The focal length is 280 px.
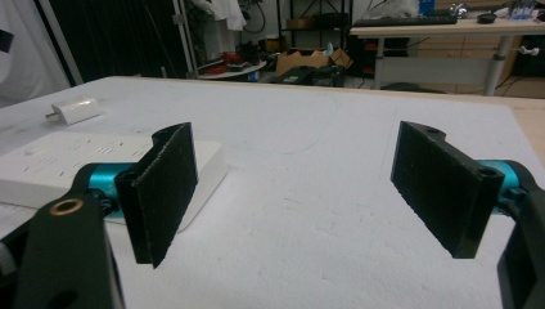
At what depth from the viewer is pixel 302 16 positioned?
3.117 meters

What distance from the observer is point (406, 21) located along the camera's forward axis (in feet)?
4.206

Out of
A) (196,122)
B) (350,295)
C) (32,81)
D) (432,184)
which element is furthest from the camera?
(32,81)

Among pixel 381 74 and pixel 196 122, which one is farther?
pixel 381 74

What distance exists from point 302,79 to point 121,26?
1.208 meters

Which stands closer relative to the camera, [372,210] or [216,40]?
[372,210]

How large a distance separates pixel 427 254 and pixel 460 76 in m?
1.789

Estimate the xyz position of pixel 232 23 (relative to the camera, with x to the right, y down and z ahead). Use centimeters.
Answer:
(-41.0, -132.2, 283.4)

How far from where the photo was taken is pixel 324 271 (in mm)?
165

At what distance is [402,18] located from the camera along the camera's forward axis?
134.7 cm

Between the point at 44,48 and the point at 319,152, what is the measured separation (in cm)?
185.8

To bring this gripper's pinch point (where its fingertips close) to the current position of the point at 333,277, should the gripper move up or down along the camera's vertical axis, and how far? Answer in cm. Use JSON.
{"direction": "down", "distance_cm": 6.5}

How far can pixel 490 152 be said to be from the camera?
10.15 inches

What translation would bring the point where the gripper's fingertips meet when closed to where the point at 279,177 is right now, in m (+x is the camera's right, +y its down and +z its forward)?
(-0.002, 0.014, 0.139)

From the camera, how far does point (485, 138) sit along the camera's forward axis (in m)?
0.279

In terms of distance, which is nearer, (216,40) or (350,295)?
(350,295)

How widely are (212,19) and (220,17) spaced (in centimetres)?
14.8

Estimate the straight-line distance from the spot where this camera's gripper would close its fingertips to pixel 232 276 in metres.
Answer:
0.092

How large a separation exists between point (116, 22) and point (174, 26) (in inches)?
24.72

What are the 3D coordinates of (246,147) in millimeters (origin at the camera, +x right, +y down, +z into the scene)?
(-28, -7, 305)

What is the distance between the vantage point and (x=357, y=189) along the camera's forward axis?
0.227m

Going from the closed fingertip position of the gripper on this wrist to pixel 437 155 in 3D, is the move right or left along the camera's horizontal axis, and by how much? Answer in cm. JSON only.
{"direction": "right", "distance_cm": 4.2}

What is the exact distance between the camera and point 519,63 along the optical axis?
1.757m

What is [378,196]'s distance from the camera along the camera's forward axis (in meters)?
0.218

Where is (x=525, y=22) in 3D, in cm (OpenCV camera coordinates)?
(95.5, -49.6, 105.2)

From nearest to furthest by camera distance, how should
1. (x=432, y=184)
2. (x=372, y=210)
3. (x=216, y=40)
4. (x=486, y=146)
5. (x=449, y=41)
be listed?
(x=432, y=184) < (x=372, y=210) < (x=486, y=146) < (x=449, y=41) < (x=216, y=40)

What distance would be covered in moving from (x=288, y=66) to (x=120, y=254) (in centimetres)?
260.3
